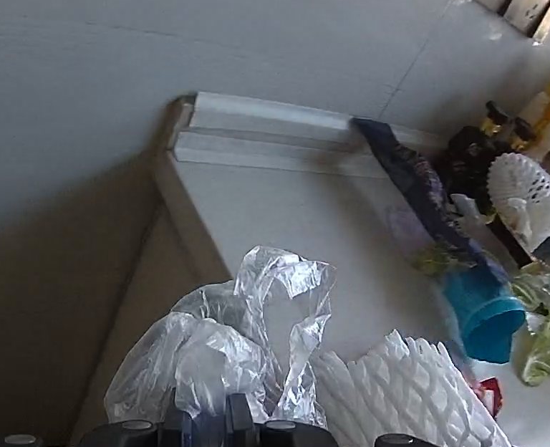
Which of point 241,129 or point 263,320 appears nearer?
point 263,320

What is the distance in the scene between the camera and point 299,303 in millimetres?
166

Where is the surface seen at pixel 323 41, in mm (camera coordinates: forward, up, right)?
(456, 164, 46)

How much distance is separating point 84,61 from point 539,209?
1.545 ft

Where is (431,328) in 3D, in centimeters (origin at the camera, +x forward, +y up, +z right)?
(44.1, -8.9, 13.8)

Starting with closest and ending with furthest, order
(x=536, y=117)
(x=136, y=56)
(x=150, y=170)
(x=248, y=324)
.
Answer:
(x=248, y=324), (x=136, y=56), (x=150, y=170), (x=536, y=117)

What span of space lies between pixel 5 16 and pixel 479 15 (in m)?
0.469

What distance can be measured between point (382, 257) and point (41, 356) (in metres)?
0.412

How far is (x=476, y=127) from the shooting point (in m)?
0.616

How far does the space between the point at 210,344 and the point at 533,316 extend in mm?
479

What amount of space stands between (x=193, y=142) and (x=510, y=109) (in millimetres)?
484

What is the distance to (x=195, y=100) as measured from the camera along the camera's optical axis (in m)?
0.431

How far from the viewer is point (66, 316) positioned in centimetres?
55.0

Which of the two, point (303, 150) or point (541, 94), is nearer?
point (303, 150)

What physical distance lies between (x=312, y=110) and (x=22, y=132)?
0.273 meters

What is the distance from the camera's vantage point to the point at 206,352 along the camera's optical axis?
12.5 cm

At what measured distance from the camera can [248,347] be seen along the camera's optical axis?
134 millimetres

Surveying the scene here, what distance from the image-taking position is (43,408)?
0.667 meters

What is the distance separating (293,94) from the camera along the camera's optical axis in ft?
1.598

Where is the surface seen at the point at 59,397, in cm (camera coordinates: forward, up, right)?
(66.9, -24.3, -30.0)

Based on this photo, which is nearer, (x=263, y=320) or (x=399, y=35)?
(x=263, y=320)

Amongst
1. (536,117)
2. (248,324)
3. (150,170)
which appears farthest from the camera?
(536,117)

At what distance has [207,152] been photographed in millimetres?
465
